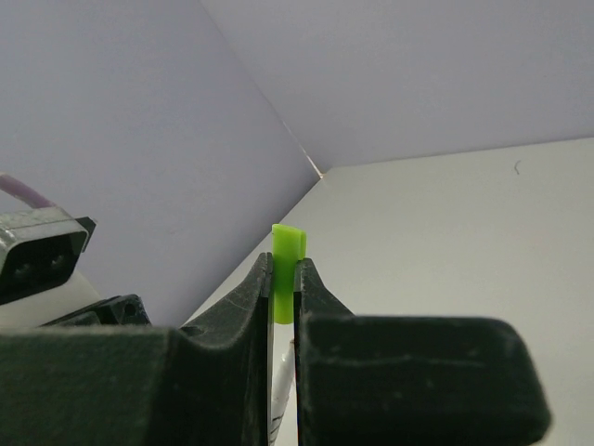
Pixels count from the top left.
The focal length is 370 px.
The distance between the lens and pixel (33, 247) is 18 centimetres.
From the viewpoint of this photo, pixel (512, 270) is 40 centimetres away.
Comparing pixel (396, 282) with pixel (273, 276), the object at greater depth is pixel (396, 282).
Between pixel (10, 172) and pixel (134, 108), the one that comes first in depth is pixel (10, 172).
